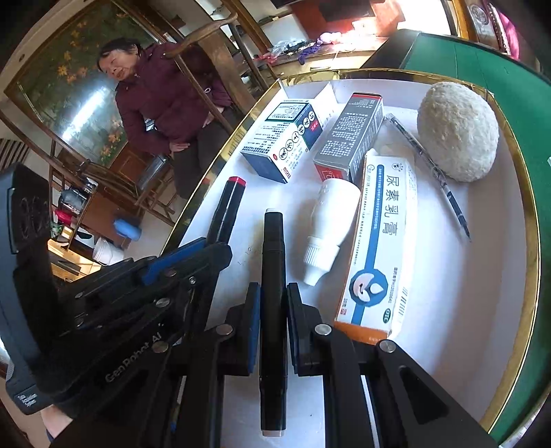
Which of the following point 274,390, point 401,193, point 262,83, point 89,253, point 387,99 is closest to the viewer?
point 274,390

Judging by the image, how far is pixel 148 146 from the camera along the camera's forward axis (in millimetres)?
941

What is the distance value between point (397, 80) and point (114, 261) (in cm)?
285.5

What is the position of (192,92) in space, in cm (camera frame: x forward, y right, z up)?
(70.6, -33.6, 59.9)

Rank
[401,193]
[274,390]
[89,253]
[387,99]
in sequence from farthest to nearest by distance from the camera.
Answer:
[89,253] > [387,99] > [401,193] > [274,390]

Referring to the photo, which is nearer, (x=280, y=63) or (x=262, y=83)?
(x=262, y=83)

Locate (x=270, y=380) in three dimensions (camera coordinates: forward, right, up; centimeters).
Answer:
(8.1, -0.1, -6.7)

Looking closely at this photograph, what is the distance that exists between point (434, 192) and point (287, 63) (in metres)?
2.278

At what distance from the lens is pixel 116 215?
1986 millimetres

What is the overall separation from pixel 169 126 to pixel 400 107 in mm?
1006

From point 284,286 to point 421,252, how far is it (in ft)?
0.261

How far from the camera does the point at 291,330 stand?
8.2 cm

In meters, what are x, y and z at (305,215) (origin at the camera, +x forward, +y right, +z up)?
(0.143, 0.022, 0.013)

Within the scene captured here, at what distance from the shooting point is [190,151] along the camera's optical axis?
94.5cm

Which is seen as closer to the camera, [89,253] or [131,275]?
[131,275]

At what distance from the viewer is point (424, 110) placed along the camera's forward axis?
94 mm

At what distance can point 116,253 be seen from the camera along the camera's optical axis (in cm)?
208.4

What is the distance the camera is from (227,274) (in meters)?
0.149

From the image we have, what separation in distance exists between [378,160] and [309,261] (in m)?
0.078

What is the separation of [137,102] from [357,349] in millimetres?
1120

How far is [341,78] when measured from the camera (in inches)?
6.33

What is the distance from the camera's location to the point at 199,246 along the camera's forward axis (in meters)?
0.134

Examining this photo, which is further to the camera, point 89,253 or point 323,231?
point 89,253
